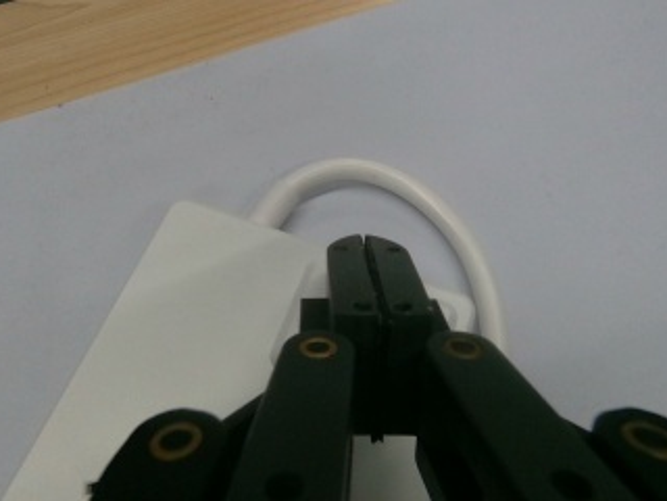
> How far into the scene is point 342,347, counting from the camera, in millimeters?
Approx. 73 mm
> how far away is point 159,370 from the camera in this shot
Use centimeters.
Approx. 10.5 cm
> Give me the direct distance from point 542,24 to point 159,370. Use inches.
Approx. 7.6 in
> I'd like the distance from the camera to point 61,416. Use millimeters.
Approx. 101 mm
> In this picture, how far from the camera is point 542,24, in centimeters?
Approx. 18.7 cm
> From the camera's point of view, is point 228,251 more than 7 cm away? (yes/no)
Yes
